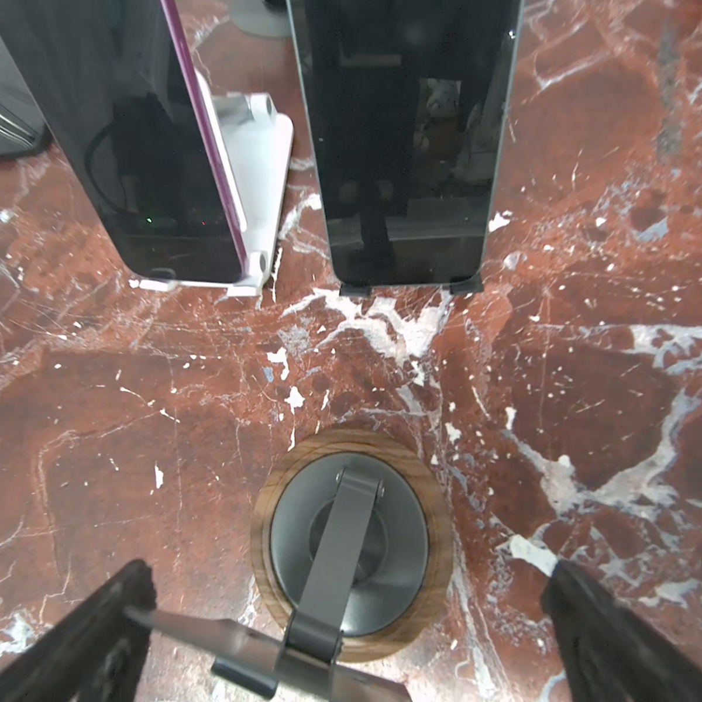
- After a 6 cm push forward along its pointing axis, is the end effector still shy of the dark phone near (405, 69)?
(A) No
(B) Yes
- B
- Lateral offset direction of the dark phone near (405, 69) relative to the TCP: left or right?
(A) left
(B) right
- B
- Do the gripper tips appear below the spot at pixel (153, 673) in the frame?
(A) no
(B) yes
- A
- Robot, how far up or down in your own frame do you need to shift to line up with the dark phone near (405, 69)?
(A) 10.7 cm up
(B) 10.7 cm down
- A
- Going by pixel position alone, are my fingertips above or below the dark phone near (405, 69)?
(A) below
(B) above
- A
